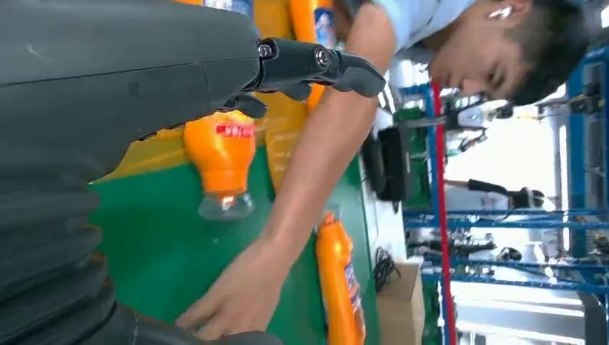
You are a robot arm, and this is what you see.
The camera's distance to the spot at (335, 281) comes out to 50.5 cm.
